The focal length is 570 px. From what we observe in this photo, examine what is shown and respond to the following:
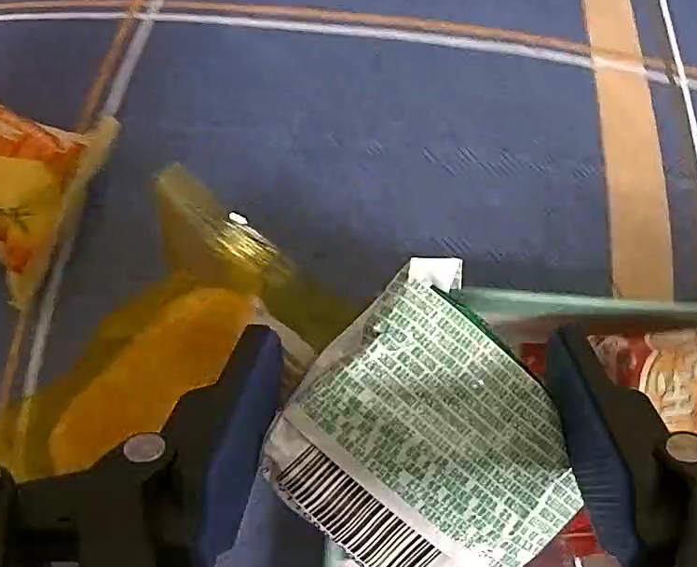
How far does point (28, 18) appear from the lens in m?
0.218

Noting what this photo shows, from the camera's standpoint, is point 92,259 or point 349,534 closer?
point 349,534

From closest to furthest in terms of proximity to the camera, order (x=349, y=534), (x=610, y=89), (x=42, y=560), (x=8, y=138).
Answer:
(x=42, y=560)
(x=349, y=534)
(x=8, y=138)
(x=610, y=89)

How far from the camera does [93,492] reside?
71mm

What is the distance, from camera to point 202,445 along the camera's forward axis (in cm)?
8.2

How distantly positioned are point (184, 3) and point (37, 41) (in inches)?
2.82

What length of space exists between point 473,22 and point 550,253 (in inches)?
4.13

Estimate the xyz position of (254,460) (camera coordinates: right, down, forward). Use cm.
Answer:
(-1.7, 3.1, 9.7)

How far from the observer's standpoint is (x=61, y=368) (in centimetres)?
17.3

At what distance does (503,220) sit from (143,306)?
0.121m

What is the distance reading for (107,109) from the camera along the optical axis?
202mm

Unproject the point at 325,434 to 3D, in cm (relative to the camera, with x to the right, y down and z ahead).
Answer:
(-0.4, 2.7, 10.0)

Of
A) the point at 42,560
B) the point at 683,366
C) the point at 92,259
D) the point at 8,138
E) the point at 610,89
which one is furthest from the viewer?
the point at 610,89

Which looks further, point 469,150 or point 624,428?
point 469,150

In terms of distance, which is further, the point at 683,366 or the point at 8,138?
the point at 8,138

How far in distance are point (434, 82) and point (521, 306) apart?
10.1cm

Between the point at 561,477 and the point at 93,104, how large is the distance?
20.5 centimetres

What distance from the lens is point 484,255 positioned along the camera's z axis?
18.6 centimetres

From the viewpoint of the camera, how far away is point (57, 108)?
203mm

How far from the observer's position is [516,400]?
10.0 centimetres

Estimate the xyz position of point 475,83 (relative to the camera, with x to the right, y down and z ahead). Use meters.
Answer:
(0.049, -0.077, 0.207)

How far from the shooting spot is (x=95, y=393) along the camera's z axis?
131 mm

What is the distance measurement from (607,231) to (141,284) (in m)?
0.162
